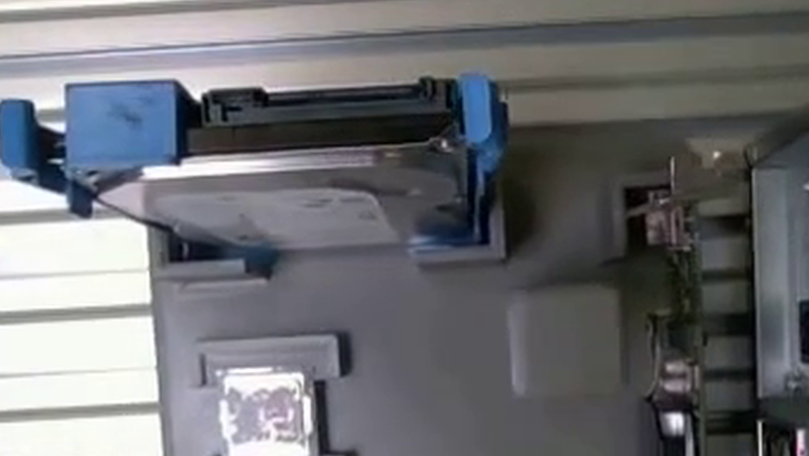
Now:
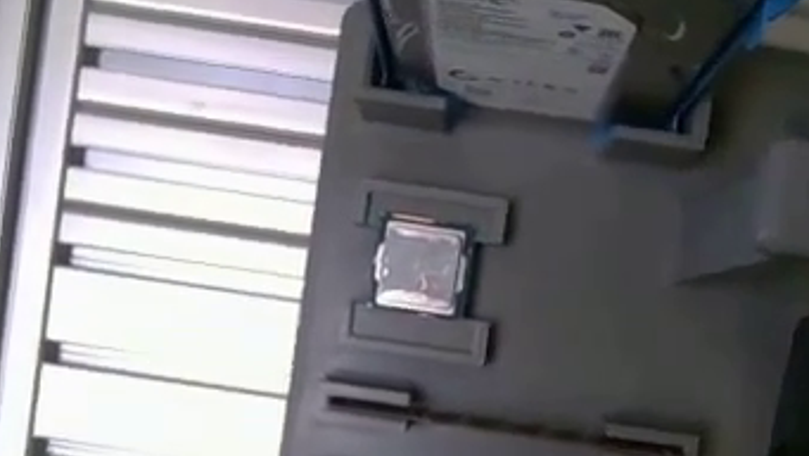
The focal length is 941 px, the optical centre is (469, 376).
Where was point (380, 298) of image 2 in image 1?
[234, 454]
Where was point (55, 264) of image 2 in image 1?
out of view
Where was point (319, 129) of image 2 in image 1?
[147, 298]
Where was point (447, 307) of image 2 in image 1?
[301, 449]
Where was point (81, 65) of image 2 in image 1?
out of view
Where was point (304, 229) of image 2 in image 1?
[152, 397]
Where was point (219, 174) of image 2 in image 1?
[60, 361]
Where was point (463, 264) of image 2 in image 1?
[308, 404]
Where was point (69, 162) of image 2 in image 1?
out of view
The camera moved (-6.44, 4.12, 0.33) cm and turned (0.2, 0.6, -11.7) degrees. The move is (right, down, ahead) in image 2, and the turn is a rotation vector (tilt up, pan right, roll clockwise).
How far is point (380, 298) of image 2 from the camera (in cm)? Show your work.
Same point in image 1: (234, 454)
Lens distortion: small
Corrected for the turn = (234, 454) rotated by (-0.2, -0.6, 11.7) degrees = (212, 407)
Disparity in x = 212 − 380 = -168 px
Pixels from centre = 212 − 469 = -257 px
Depth = (focal length × move right − pixels from centre × move ahead) / disparity = (941 × (-6.44) − (-257) × 0.33) / (-168) = (-6060.04 − (-84.81)) / (-168) = -5975.23 / (-168) = 35.6 cm
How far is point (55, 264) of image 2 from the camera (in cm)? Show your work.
Same point in image 1: out of view, so can't triangulate
Depth by eye ≈ 37.3 cm
